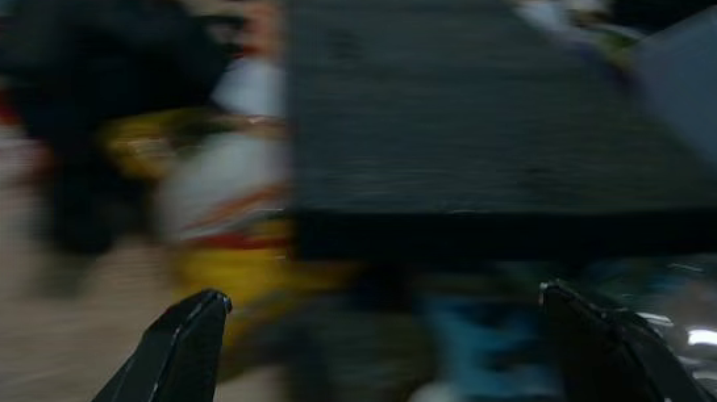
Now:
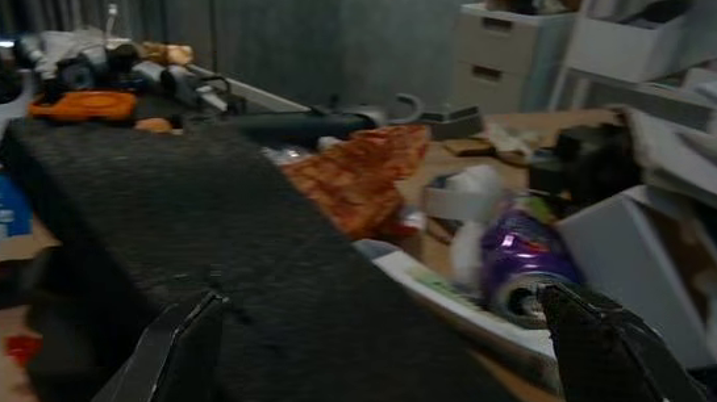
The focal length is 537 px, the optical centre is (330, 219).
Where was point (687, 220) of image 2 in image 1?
out of view
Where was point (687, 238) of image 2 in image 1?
out of view
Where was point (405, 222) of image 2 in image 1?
hidden
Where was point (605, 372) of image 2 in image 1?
on the gripper
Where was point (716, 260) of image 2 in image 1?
out of view
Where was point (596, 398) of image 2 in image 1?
on the gripper
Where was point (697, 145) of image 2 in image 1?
out of view
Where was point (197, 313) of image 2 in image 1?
on the gripper
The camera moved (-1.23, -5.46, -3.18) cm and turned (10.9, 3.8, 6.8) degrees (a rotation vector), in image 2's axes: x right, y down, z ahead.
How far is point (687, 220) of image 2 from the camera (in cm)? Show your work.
Same point in image 1: out of view, so can't triangulate
Depth by eye ≈ 31.2 cm
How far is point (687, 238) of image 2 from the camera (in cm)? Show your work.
Same point in image 1: out of view, so can't triangulate
Depth by eye ≈ 30.9 cm
